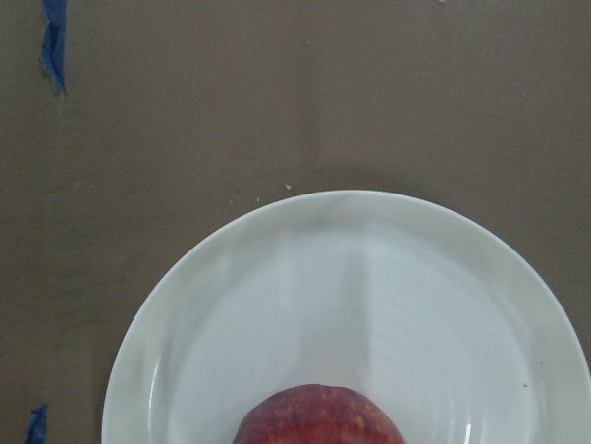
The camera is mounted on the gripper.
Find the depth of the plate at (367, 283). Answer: It's 18.4 centimetres away.
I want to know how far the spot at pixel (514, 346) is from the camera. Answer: 18.4 centimetres or so.
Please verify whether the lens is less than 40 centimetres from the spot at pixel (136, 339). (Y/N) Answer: Y
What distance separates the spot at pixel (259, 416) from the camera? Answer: The spot at pixel (259, 416) sits about 15.2 centimetres away.
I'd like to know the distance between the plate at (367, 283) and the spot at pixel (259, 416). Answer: About 6.6 centimetres apart.
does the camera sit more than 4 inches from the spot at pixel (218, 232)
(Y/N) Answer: Y
